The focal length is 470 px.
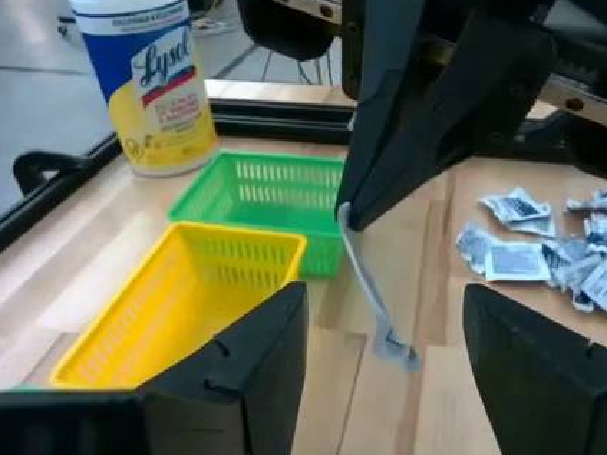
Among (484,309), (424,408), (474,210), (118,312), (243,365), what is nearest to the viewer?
(243,365)

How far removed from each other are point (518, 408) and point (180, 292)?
0.333 metres

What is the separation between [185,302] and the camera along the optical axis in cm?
38.2

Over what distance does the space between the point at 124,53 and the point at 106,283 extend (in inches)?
8.72

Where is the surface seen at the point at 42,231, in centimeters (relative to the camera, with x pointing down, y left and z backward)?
(0.4, 25.9, -48.6)

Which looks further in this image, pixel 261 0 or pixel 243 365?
pixel 261 0

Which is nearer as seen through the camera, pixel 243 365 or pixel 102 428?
pixel 102 428

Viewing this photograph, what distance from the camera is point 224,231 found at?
369mm

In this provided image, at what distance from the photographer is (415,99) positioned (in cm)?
14.8

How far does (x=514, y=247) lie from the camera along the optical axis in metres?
0.392

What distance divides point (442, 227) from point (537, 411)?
1.227 feet

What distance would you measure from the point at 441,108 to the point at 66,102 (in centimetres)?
332.5

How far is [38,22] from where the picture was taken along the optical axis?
14.040 feet

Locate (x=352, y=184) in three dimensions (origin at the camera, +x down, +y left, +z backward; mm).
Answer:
(-13, -15, -139)

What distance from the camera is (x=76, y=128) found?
270.5 centimetres

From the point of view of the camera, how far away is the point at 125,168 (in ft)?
1.873

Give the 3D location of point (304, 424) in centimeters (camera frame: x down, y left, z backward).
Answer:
(12.4, -0.1, -29.7)

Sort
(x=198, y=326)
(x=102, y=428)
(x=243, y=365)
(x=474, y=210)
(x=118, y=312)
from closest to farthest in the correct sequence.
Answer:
(x=102, y=428)
(x=243, y=365)
(x=118, y=312)
(x=198, y=326)
(x=474, y=210)

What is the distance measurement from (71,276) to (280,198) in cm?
20.1

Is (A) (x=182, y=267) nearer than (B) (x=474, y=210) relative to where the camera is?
Yes

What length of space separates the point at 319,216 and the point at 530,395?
390mm

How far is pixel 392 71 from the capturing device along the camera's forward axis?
136mm

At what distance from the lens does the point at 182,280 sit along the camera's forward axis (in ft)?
1.261
